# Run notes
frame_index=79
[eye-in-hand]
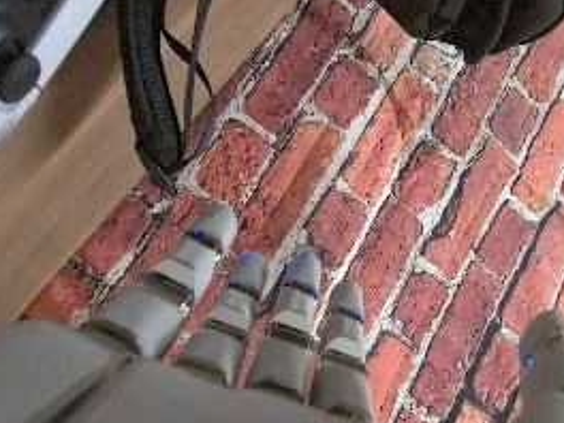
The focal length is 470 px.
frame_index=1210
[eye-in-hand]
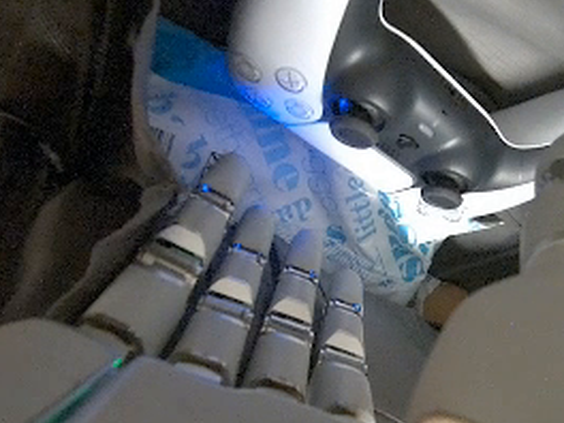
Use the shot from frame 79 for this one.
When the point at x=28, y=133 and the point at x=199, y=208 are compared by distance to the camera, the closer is the point at x=28, y=133.
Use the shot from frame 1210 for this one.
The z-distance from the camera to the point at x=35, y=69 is 17 cm.
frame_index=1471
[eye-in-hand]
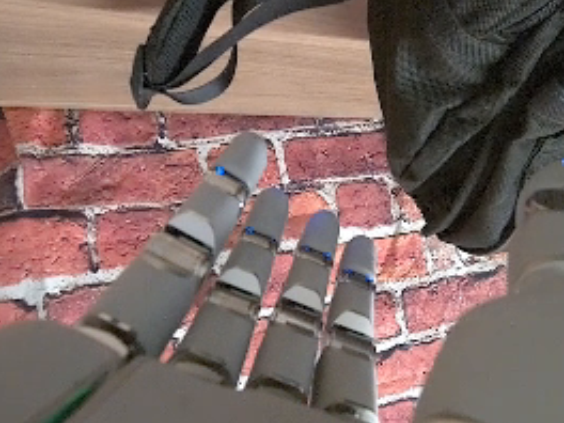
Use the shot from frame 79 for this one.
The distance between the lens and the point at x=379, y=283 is 56 cm.
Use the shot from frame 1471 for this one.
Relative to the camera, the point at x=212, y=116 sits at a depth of 61 cm.
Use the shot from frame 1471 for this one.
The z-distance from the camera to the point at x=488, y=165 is 26 cm.
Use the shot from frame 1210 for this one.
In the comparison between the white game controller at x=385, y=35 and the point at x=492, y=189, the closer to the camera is the white game controller at x=385, y=35.
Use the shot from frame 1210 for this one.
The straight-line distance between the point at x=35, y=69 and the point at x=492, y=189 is 17 cm.
